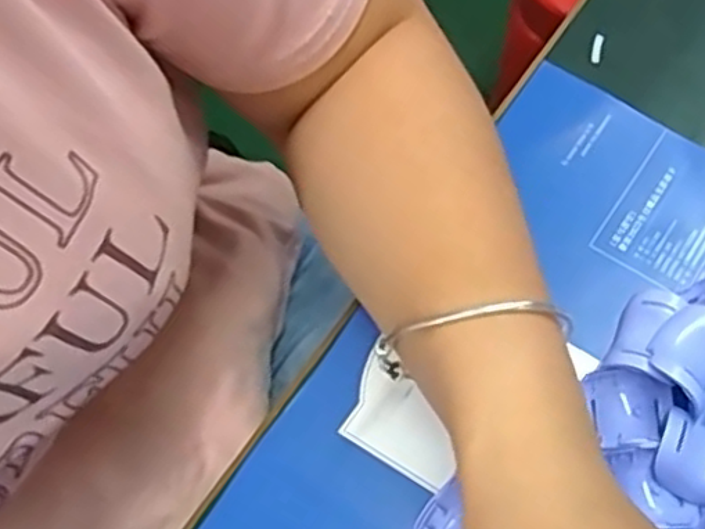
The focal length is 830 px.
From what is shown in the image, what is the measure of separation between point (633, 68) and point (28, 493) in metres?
0.320

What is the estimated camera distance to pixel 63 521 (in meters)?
0.389

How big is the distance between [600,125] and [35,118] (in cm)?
22.7

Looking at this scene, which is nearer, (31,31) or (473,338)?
(31,31)

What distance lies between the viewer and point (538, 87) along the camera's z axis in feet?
1.208

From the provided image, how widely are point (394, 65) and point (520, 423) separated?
15.1 cm

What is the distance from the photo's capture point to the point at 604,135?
0.356 metres

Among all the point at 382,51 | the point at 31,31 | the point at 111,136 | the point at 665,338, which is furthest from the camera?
the point at 382,51

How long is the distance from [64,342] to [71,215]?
1.45 inches

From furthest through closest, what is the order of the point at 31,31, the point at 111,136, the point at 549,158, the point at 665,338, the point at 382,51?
the point at 549,158 → the point at 382,51 → the point at 665,338 → the point at 111,136 → the point at 31,31

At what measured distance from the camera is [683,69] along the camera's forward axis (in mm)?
363

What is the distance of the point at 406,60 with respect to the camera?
1.049ft

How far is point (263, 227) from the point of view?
451mm

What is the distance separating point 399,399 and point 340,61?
12.8 cm

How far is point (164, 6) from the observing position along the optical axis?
0.862 ft

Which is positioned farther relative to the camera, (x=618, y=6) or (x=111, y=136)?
(x=618, y=6)

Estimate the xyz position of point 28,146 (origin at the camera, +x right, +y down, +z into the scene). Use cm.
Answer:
(-7.4, -2.8, 22.5)

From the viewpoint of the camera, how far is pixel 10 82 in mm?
218

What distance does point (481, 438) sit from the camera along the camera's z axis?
0.761 feet

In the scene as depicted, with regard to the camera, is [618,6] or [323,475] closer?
[323,475]

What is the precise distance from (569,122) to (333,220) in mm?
118

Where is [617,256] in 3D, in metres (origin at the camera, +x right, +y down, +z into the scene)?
(0.109, -0.004, 0.328)

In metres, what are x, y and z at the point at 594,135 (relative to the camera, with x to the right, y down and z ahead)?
(0.107, -0.058, 0.356)
